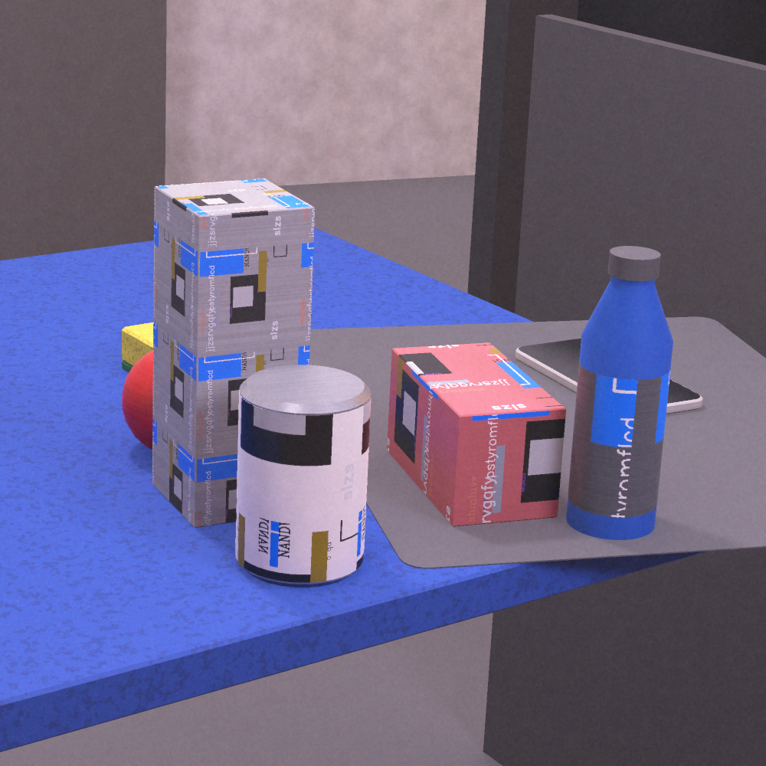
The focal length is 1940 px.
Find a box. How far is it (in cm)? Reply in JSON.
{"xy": [221, 326], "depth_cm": 112.9}
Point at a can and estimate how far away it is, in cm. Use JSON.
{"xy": [302, 475], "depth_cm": 106.7}
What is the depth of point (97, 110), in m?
3.93
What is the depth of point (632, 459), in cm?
115.9
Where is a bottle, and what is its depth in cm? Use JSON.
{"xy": [621, 403], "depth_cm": 114.6}
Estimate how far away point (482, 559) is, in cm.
114.0
